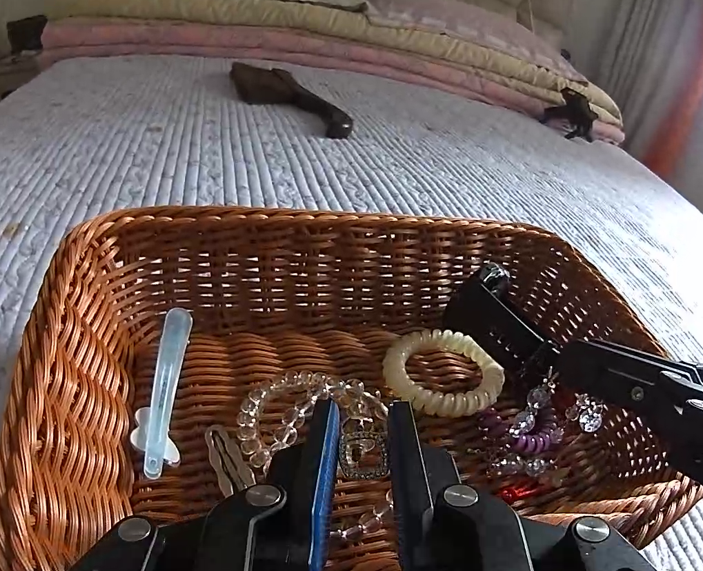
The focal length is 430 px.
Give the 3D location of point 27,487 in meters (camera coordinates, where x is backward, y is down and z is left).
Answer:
(-0.077, 0.051, 0.084)

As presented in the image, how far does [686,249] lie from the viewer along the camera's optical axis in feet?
1.906

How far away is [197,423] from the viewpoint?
0.160 m

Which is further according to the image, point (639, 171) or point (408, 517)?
point (639, 171)

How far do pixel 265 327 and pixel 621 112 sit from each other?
7.220 ft

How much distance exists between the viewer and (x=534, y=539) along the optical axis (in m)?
0.063

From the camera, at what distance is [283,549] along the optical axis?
63 millimetres

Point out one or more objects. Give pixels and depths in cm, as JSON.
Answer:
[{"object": "basket", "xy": [52, 382], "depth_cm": 10.7}, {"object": "brooch", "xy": [363, 445], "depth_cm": 15.6}]

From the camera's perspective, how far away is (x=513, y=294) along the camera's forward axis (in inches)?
10.41

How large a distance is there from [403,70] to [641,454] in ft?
3.233

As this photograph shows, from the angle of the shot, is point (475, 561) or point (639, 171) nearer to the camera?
point (475, 561)

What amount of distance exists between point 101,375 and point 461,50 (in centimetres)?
111.6

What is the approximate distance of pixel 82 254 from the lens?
15.3 cm

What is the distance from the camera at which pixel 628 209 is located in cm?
63.2

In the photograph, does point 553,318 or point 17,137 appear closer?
point 553,318

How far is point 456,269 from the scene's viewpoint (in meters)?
0.243

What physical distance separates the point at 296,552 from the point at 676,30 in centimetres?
230.8

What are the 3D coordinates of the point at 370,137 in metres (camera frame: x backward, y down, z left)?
(-0.528, -0.191, -0.024)
